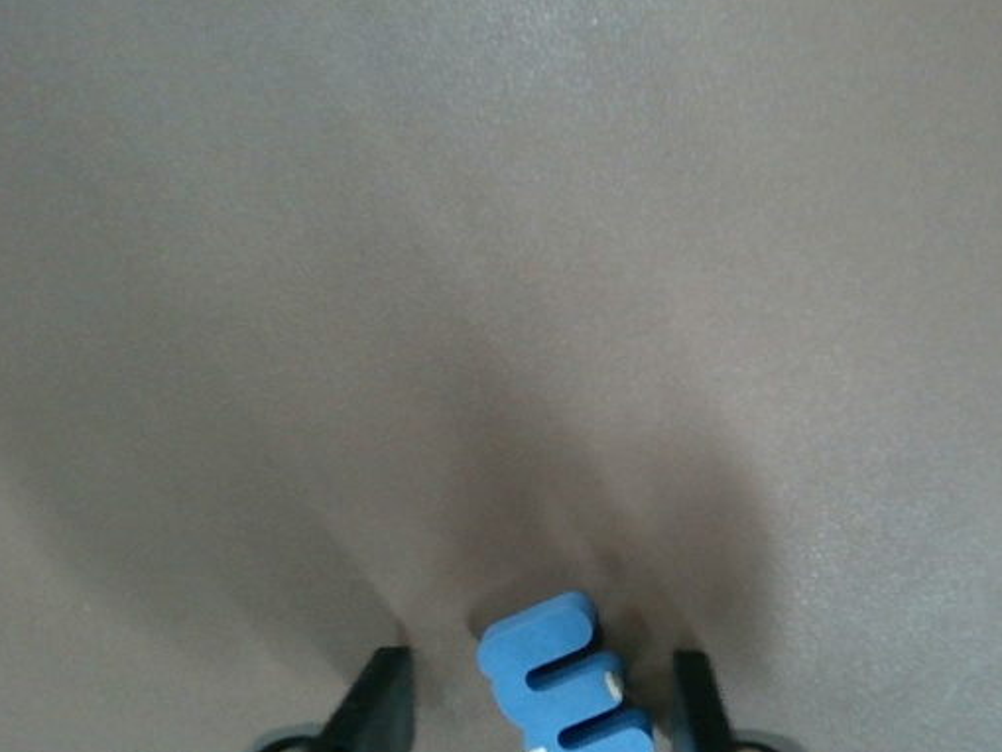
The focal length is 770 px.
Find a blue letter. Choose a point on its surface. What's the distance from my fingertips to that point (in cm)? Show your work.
Where the fingertips would meet: at (537, 716), depth ≈ 16.4 cm
Blue letter: at (567, 695), depth ≈ 14.8 cm
Ahead = object depth - fingertip depth = 14.8 - 16.4 = -1.6 cm
Right of the fingertips ≈ 0.7 cm
Down from the fingertips ≈ -1.0 cm
Distance = √(ahead² + right² + down²) = √((-1.6)² + 0.7² + (-1.0)²) = 2.0 cm
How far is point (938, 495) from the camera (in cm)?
14.2
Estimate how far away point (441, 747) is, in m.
0.158
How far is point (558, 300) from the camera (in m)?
0.140
